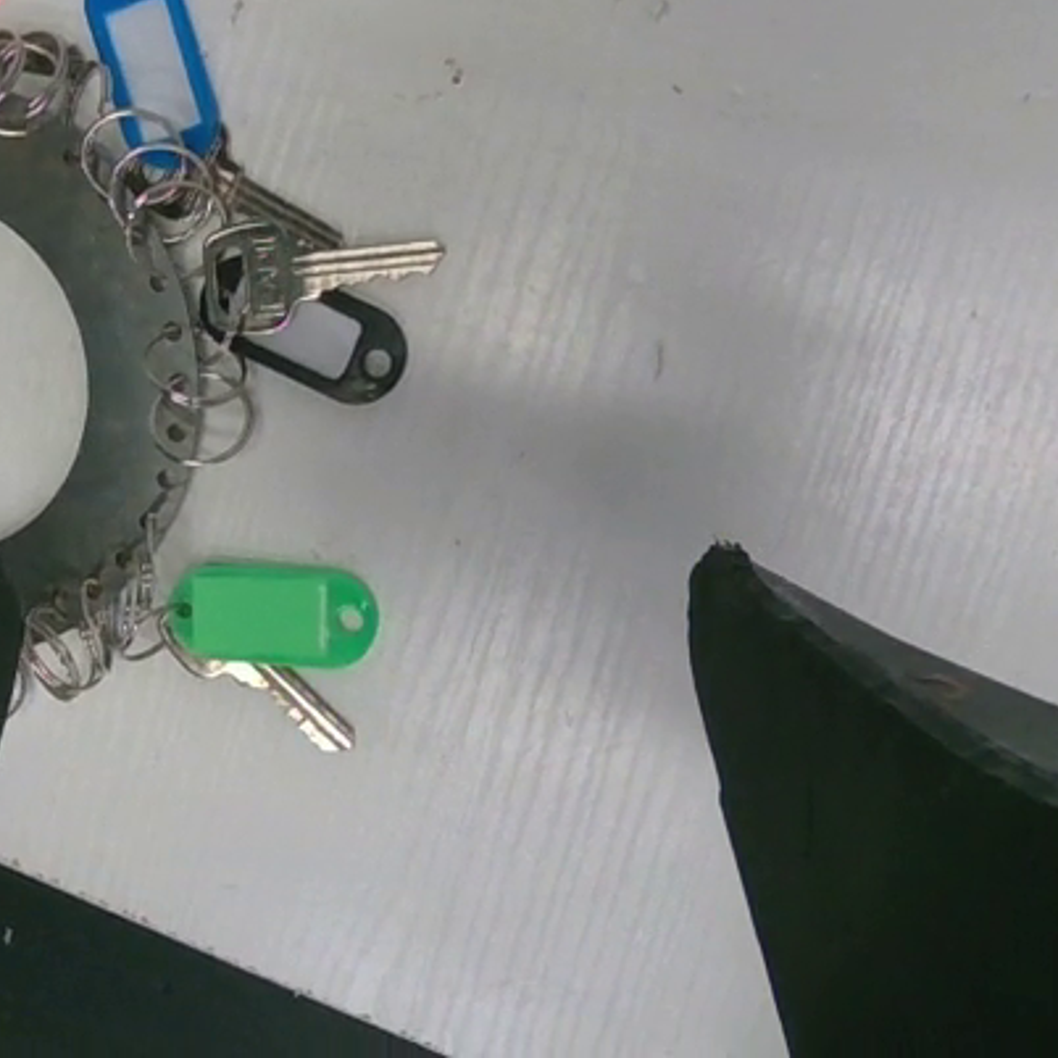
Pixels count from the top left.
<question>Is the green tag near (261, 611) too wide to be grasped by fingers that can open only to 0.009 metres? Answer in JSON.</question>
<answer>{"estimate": true}</answer>
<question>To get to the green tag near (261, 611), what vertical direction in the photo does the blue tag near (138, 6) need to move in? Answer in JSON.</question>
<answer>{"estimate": "down"}</answer>
